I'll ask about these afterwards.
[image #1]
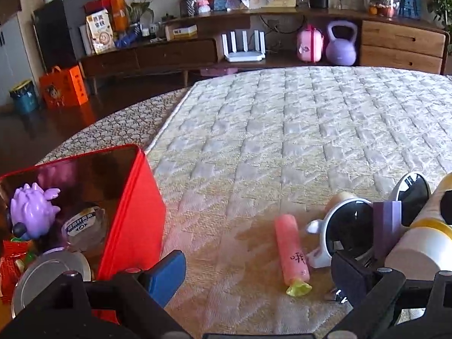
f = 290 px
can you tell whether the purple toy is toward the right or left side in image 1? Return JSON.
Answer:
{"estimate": "left"}
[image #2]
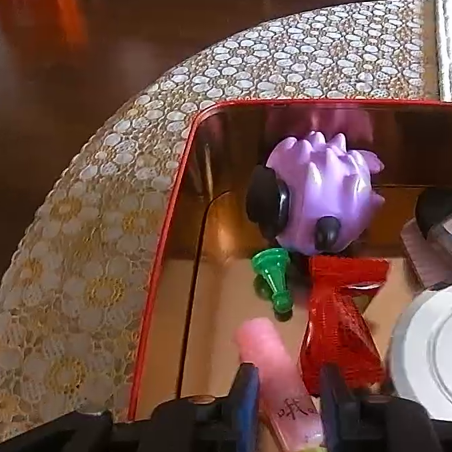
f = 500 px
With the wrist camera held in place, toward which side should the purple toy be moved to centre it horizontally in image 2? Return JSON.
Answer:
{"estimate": "left"}
